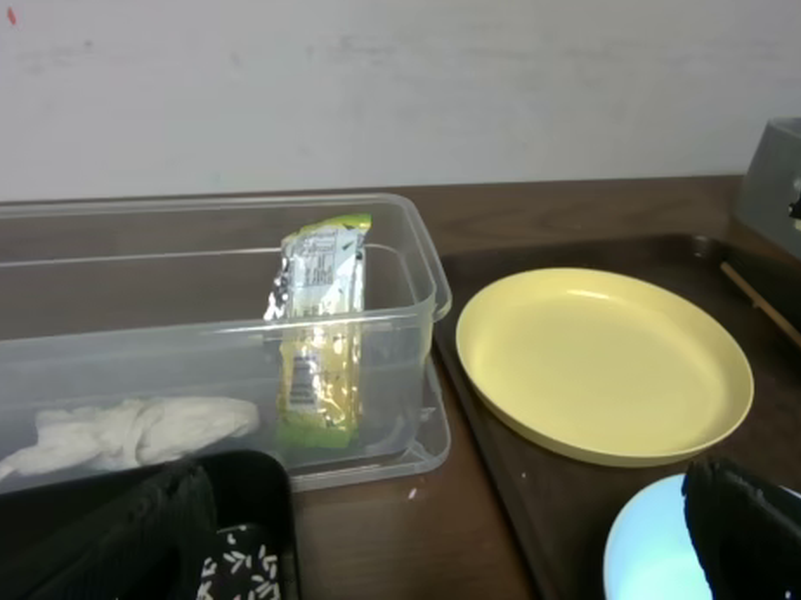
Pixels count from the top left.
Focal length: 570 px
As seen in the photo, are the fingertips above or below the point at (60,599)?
above
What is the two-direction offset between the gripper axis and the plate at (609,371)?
right 10.6 centimeters, down 13.6 centimeters
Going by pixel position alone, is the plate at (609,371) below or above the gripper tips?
above
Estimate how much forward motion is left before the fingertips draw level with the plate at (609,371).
around 23.3 centimeters
